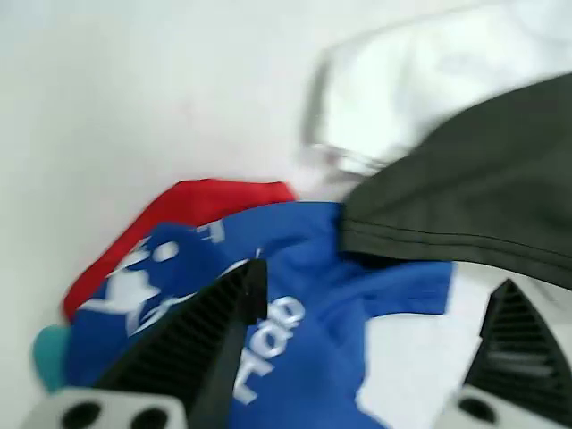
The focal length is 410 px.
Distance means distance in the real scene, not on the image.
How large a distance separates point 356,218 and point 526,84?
131 millimetres

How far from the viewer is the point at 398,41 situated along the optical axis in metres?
0.26

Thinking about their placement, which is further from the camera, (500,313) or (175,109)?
(175,109)

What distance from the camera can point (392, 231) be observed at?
24.9 cm

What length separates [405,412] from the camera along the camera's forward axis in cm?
25.2

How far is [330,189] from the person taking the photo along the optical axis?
0.861ft

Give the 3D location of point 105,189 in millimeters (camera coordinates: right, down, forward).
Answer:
(-119, -14, 285)

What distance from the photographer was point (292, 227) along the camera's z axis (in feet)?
0.82

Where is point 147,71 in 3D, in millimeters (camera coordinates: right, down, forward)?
(-90, -96, 283)

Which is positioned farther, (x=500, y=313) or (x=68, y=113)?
(x=68, y=113)

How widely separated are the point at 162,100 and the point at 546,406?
0.878ft

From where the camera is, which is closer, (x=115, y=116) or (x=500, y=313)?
(x=500, y=313)

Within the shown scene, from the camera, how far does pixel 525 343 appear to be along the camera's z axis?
0.286 ft

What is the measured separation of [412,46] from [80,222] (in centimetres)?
25.1

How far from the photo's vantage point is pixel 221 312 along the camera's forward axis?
0.11 meters

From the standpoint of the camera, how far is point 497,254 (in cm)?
24.3

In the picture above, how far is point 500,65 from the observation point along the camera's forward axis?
0.25 m

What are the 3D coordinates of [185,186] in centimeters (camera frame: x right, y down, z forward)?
(-6.1, -1.5, 27.1)

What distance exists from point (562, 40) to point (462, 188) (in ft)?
0.35

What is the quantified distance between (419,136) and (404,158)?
0.02 metres
